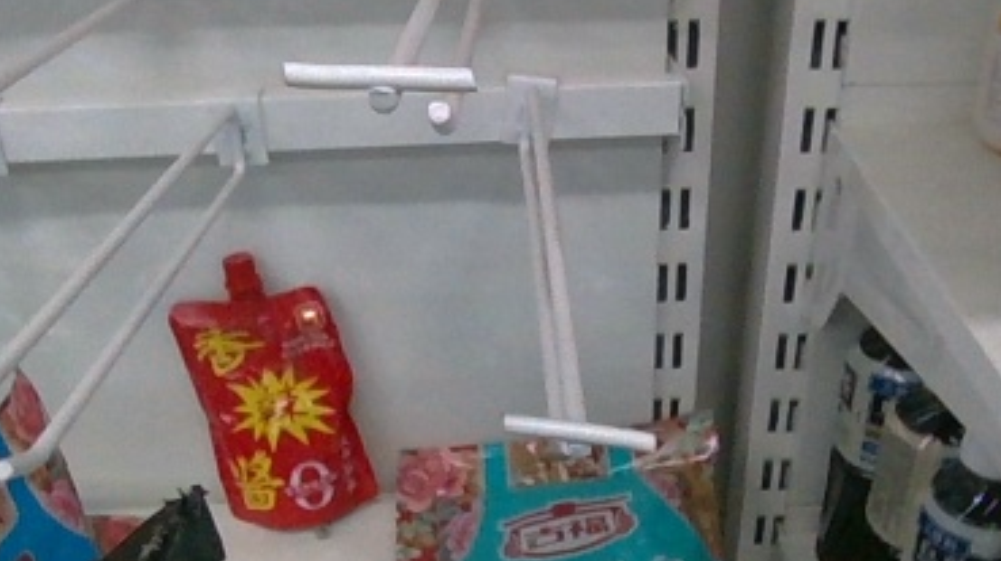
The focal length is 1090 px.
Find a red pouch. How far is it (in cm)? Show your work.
Pixel: (269, 367)
Edges: (207, 412), (349, 367)
Span in pixels = sqrt((349 - 207)**2 + (412 - 367)**2) = 149 px
Actual span ~ 8.8 cm
Depth = focal length * actual span / span in pixels = 1090 * 8.8 / 149 = 64.4 cm
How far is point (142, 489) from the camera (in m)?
0.691
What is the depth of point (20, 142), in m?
0.537
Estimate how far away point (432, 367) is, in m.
0.664
